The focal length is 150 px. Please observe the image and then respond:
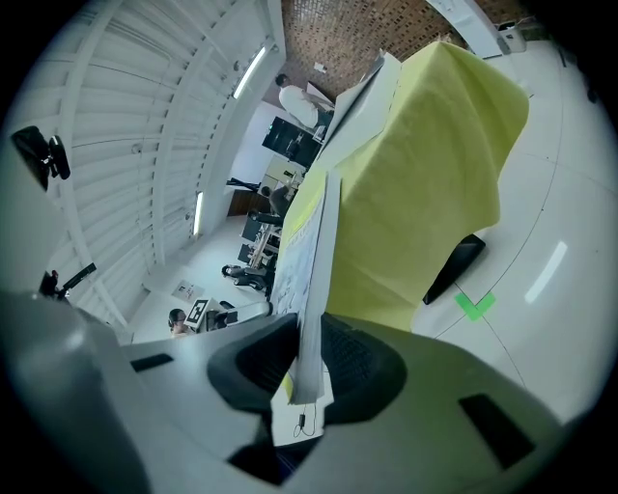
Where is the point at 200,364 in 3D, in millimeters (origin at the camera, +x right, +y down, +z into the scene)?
(-46, 47, 44)

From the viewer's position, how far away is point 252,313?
0.719 feet

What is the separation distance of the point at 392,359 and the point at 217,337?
3.50 inches

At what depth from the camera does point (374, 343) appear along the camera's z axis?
0.207 ft

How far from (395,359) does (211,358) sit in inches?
3.16

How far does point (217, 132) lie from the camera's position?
2.621m

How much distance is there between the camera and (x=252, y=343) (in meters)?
0.065

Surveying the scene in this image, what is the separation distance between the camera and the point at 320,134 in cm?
365.0

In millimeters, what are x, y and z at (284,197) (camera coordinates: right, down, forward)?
(-439, -944, 2375)

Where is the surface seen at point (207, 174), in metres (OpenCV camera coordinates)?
(-2.829, -2.159, 3.239)

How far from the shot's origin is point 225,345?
0.060 m

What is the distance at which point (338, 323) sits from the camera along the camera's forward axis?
0.303 ft

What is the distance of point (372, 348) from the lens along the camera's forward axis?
0.199 feet

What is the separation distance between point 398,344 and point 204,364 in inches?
3.50

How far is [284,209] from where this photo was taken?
2.374m
